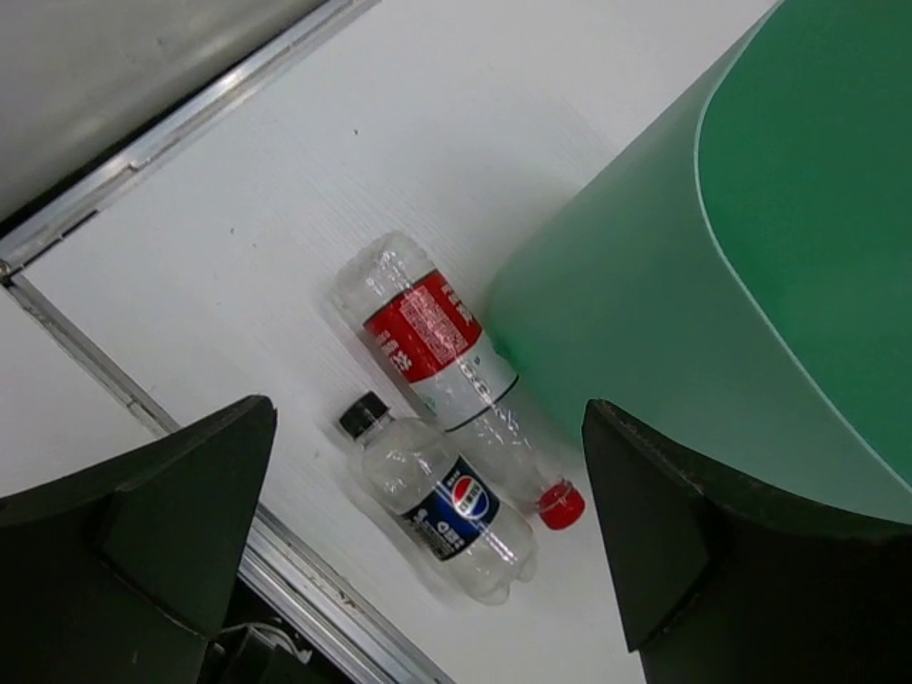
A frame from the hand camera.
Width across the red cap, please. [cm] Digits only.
3.1

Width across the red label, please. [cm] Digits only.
5.9

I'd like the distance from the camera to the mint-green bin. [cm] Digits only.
17.6

